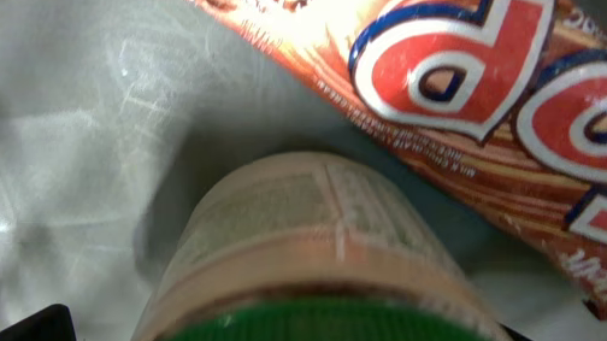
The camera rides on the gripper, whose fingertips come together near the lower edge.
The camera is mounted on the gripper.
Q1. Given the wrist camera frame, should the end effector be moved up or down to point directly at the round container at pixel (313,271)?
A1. up

